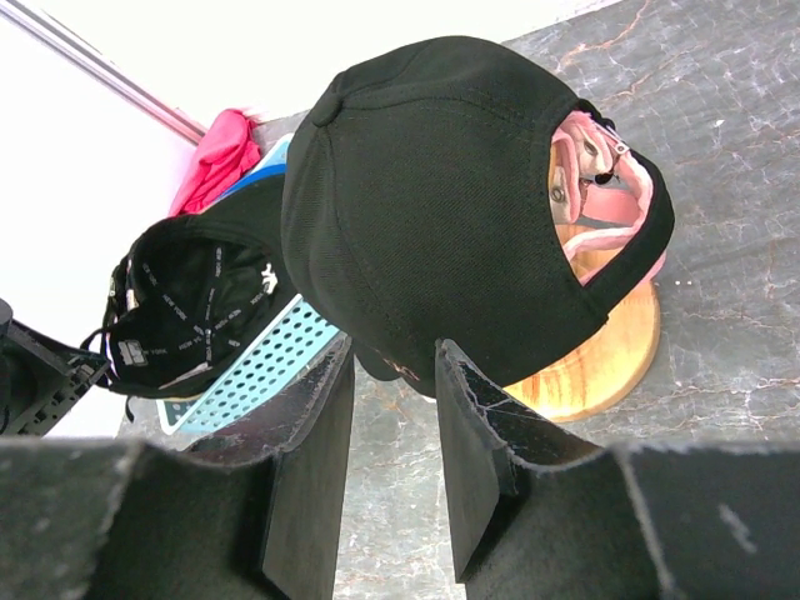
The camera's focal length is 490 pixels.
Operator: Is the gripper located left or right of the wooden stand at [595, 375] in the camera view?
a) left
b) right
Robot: a) left
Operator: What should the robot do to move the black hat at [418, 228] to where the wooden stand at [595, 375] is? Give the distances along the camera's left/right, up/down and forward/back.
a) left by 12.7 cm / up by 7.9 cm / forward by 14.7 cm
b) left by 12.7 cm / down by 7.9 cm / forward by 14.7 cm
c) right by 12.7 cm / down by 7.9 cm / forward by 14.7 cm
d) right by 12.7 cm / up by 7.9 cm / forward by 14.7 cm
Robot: c) right by 12.7 cm / down by 7.9 cm / forward by 14.7 cm
